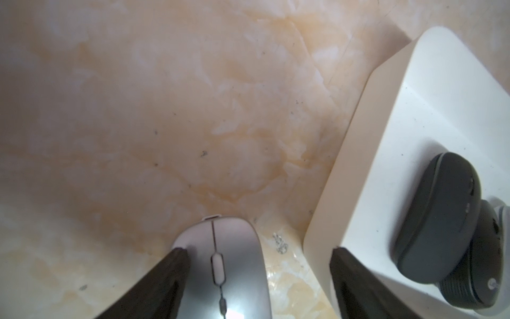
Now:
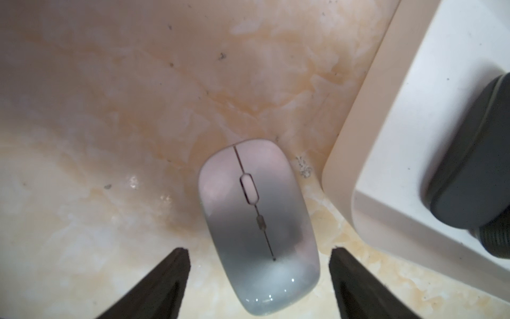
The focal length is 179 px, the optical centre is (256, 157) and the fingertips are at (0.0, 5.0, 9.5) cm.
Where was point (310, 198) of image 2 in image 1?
[287, 272]
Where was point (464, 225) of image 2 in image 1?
[428, 280]
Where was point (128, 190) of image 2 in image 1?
[105, 289]
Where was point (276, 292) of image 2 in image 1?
out of view
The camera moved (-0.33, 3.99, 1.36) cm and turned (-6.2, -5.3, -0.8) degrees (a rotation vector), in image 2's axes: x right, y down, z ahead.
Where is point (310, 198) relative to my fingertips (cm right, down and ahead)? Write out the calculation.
In image 1: (287, 272)
Lens distortion: small, but non-square pixels can throw off triangulation
Depth by eye ≈ 12.7 cm
Right of the camera ≈ 3.9 cm
Down from the camera ≈ 2.7 cm
From the fingertips = (right, down, depth) − fingertips = (3.9, 2.7, 12.7) − (0.0, 5.0, 9.5) = (3.9, -2.3, 3.2) cm
If I closed now, would that point be between the fingertips? no
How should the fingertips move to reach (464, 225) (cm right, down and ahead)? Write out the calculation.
In image 1: (428, 280)
Lens distortion: small
Corrected for the turn = (428, 280) rotated by (6.2, 5.3, 0.8) degrees = (447, 266)
Shift in y = 266 − 225 = 41 px
Pixels from centre = 266 − 157 = 109 px
Depth = (focal length × move down − pixels from centre × move ahead) / shift = (179 × 3.99 − 109 × 1.36) / 41 = (714.21 − 148.24) / 41 = 565.97 / 41 = 13.8 cm
Right of the camera ≈ 16.1 cm
Down from the camera ≈ 4.9 cm
From the fingertips = (right, down, depth) − fingertips = (16.1, 4.9, 13.8) − (0.0, 5.0, 9.5) = (16.1, -0.1, 4.3) cm
If I closed now, would that point be between the fingertips? no
